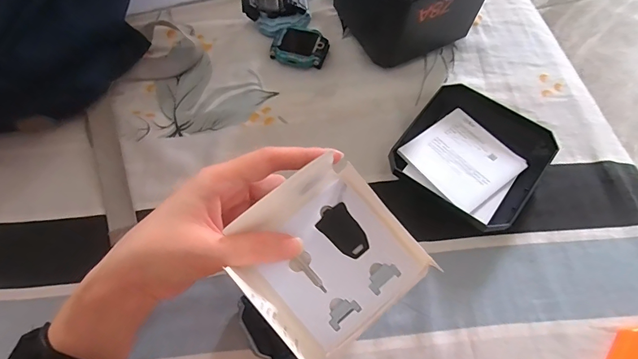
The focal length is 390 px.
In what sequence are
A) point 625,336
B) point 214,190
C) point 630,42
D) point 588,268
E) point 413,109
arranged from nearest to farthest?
point 214,190
point 625,336
point 588,268
point 413,109
point 630,42

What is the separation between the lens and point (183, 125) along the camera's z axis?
366mm

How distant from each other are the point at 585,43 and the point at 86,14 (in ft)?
3.360

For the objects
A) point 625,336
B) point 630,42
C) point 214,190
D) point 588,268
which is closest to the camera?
point 214,190

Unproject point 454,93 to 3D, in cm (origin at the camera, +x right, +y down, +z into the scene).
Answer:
(12.1, -7.7, 37.6)

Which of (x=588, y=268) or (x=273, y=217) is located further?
(x=588, y=268)

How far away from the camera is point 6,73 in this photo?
0.274 metres

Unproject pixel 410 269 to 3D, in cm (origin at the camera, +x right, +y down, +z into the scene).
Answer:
(5.5, 5.5, 24.2)

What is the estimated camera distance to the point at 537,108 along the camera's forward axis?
1.241 feet

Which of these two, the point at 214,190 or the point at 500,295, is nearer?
the point at 214,190

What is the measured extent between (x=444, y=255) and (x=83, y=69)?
0.342 metres

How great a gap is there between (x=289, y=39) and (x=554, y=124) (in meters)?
0.252

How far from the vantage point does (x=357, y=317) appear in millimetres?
236

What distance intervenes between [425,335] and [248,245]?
0.513ft

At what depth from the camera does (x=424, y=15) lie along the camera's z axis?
0.341 m

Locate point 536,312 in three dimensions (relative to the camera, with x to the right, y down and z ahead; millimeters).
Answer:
(158, 99, 300)

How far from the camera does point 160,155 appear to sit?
0.353 metres

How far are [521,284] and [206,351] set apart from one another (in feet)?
0.798

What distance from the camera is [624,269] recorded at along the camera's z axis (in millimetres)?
319

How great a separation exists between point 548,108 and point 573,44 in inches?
27.86

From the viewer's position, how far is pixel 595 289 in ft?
1.022

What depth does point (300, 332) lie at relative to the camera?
0.739 feet

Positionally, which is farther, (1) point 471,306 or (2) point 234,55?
(2) point 234,55
